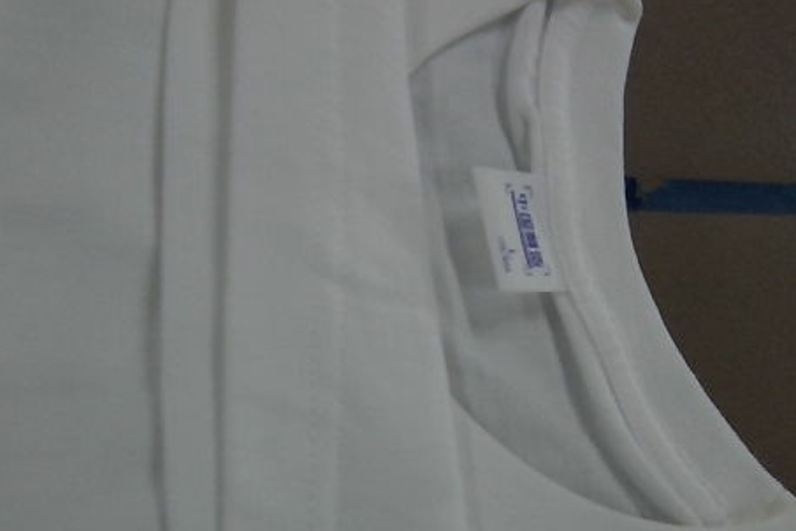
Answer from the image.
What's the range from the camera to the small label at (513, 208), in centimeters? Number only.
19.4
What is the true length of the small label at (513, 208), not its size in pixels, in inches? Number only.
1.2
